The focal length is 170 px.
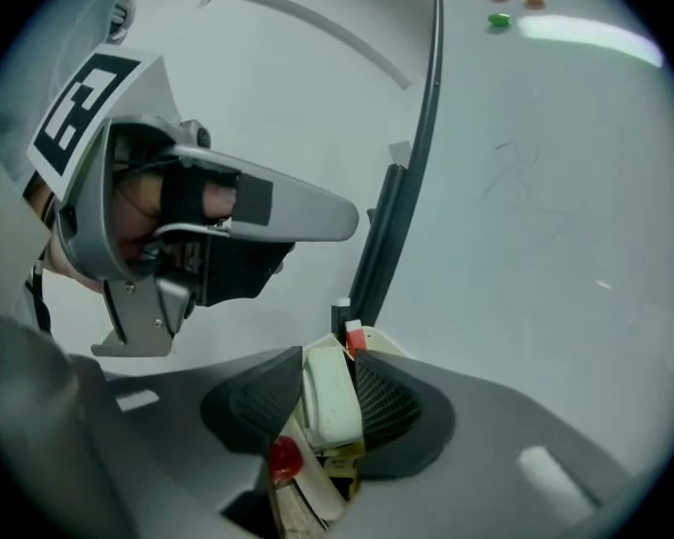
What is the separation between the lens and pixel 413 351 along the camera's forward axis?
13.6 cm

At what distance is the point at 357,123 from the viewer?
707 mm

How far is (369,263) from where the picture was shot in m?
0.17

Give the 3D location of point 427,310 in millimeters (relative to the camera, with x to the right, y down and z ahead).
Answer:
(75, 34, 132)

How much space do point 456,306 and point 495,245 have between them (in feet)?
0.17

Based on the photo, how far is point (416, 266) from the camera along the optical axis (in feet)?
0.47

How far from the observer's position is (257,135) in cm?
54.1

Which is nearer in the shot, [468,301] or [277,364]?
[277,364]

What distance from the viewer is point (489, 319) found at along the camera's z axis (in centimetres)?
9.3

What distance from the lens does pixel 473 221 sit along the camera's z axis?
0.11 meters

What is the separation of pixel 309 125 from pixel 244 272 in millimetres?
817

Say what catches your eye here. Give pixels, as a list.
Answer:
- white eraser (327, 397)

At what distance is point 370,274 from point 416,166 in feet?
0.38

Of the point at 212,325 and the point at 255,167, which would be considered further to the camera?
the point at 212,325

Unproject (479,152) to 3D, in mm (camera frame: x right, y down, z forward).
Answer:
(114, -93, 97)

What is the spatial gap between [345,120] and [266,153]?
1.401 ft

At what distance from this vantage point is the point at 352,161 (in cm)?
76.4

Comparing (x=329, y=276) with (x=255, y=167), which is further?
(x=329, y=276)
